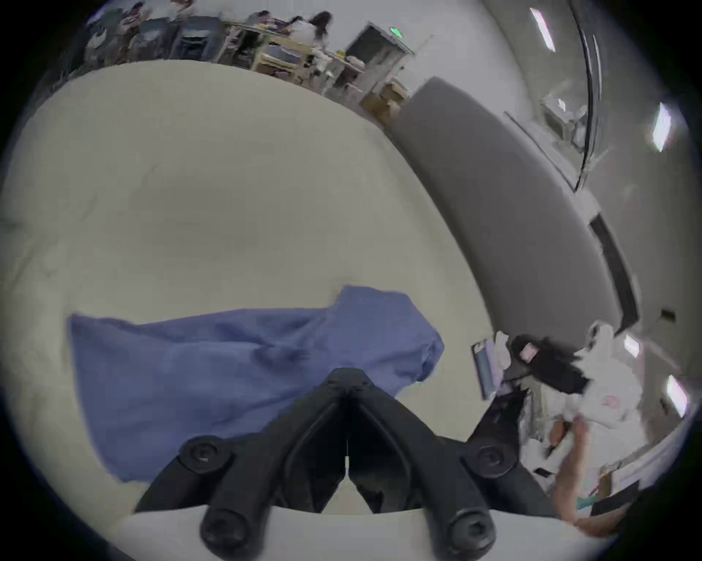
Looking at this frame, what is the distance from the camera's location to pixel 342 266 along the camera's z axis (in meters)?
0.32

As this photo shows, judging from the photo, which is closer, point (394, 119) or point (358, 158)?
point (358, 158)

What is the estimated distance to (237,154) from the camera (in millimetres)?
287

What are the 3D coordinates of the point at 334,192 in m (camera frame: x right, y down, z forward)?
(-0.034, -0.182, 0.399)

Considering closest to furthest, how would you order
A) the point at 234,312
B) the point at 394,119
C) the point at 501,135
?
the point at 234,312 < the point at 501,135 < the point at 394,119

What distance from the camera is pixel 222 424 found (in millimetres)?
101

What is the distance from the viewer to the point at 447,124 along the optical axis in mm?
736

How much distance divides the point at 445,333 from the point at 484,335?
0.883ft

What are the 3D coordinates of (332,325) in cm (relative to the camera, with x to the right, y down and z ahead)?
(-2.1, 5.2, 23.9)

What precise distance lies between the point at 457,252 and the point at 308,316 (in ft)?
2.26

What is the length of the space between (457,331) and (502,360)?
32.2 cm

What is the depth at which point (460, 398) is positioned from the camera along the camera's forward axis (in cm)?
35.8

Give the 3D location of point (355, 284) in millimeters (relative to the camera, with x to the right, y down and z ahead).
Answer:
(7, 5, 316)

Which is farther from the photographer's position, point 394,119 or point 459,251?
point 394,119

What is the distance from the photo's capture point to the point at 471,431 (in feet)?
1.09

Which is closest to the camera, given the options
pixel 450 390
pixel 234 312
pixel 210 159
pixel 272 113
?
pixel 234 312

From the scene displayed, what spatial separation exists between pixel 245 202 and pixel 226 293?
14.3 centimetres

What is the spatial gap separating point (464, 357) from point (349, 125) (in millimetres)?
942

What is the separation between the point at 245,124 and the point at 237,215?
11.55 inches

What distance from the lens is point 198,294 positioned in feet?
0.57

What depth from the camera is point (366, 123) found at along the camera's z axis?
0.93 metres

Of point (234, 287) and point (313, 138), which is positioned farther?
point (313, 138)

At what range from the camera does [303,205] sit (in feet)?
1.07
